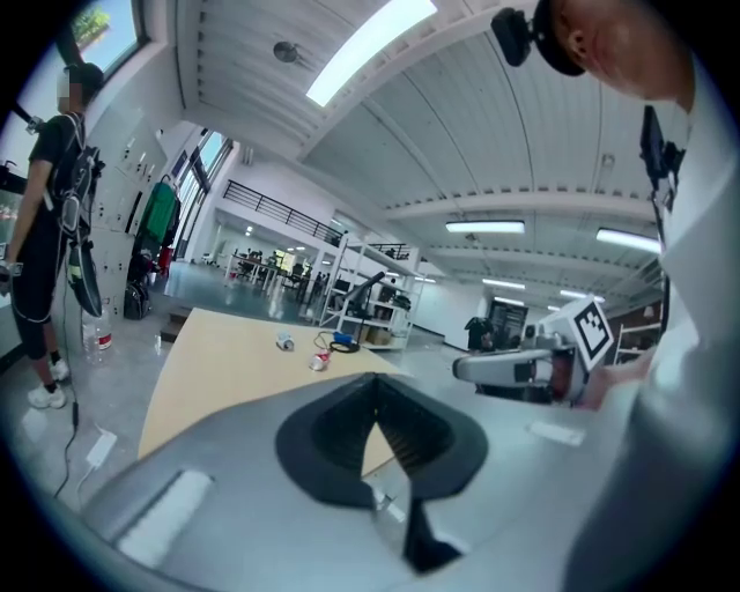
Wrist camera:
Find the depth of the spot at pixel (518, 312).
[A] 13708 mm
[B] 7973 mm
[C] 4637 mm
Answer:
[C] 4637 mm
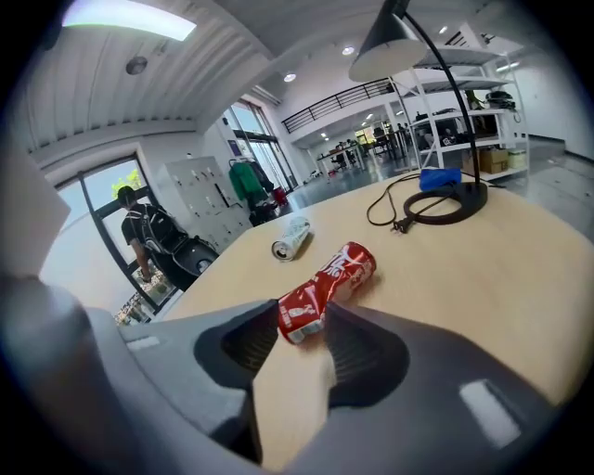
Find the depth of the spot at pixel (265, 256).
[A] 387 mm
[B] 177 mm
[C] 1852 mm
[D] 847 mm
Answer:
[A] 387 mm
